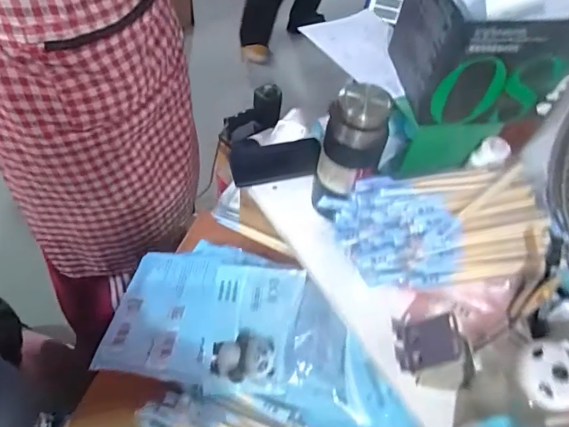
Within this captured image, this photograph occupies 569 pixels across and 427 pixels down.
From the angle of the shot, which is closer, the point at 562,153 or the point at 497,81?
the point at 497,81

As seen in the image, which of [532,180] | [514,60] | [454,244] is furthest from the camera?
[532,180]

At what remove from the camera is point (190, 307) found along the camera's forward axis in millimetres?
679

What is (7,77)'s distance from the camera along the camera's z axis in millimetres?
533

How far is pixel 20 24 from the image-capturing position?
50.2 cm

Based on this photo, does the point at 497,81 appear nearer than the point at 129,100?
Yes

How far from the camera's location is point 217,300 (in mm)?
673

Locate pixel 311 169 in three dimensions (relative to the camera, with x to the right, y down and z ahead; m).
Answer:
(0.044, -0.071, 0.725)

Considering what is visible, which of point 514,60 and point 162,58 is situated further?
point 162,58

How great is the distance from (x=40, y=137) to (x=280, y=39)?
154.9cm

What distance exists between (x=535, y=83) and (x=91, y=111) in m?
0.58

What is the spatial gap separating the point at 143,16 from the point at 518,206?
22.62 inches

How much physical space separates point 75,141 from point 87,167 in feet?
0.19

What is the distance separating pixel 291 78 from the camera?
1855mm

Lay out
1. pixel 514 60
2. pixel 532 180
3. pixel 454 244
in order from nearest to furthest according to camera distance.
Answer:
pixel 514 60 → pixel 454 244 → pixel 532 180

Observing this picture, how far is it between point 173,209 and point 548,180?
25.26 inches

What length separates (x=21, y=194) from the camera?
0.71m

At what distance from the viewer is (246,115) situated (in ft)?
4.23

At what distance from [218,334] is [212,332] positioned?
1.1 cm

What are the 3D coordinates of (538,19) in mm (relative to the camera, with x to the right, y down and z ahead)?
(266, -204, 482)

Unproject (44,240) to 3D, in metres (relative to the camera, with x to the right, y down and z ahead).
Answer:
(-0.456, 0.051, 0.809)

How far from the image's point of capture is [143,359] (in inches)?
25.29

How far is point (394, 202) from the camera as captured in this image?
57.9cm
